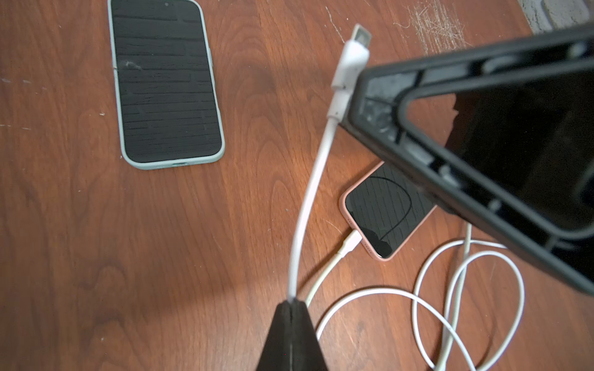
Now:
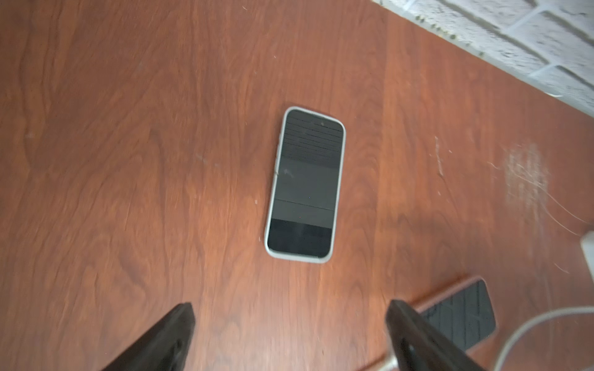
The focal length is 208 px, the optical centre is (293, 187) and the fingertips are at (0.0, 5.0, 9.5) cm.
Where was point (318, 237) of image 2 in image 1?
[201, 132]
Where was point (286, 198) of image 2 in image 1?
[142, 99]
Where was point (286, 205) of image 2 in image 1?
[143, 105]
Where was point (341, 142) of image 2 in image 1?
[200, 23]
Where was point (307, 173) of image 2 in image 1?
[161, 62]
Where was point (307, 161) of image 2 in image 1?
[157, 49]
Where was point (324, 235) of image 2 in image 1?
[208, 128]
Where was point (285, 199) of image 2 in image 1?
[141, 101]
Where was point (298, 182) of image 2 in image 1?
[151, 75]
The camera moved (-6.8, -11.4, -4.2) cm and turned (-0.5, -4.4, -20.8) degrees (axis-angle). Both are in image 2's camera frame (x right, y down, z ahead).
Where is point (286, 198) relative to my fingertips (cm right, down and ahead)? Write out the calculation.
In image 1: (142, 99)
Lens distortion: small
Without the rotation = (142, 99) rotated by (0.5, 4.4, 20.8) degrees = (203, 58)
Disparity in y = 58 - 198 = -140 px
Pixels from centre = 58 - 187 = -129 px
Depth = (focal length · move down - pixels from centre · move ahead) / disparity = (208 · (-11.4) - (-129) · (-4.2)) / (-140) = (-2371.2 - 541.8) / (-140) = -2913 / (-140) = 20.8 cm
Right of the camera = (x - centre x) · depth / focal length = (286 - 293) · 20.8 / 208 = -0.7 cm
Down from the camera = (y - centre y) · depth / focal length = (198 - 187) · 20.8 / 208 = 1.1 cm
From the fingertips = (right, down, depth) - fingertips = (-0.7, 1.1, 20.8) - (0.0, 5.0, 9.5) = (-0.7, -3.9, 11.3) cm
Would the fingertips close on that exact spot? no
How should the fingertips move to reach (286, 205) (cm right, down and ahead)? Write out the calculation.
In image 1: (143, 105)
Lens distortion: small
Without the rotation = (143, 105) rotated by (0.5, 4.4, 20.8) degrees = (202, 63)
Disparity in y = 63 - 205 = -142 px
Pixels from centre = 63 - 187 = -124 px
Depth = (focal length · move down - pixels from centre · move ahead) / disparity = (208 · (-11.4) - (-124) · (-4.2)) / (-142) = (-2371.2 - 520.8) / (-142) = -2892 / (-142) = 20.4 cm
Right of the camera ≈ -0.7 cm
Down from the camera ≈ 1.6 cm
From the fingertips = (right, down, depth) - fingertips = (-0.7, 1.6, 20.4) - (0.0, 5.0, 9.5) = (-0.7, -3.4, 10.9) cm
Would the fingertips close on that exact spot? no
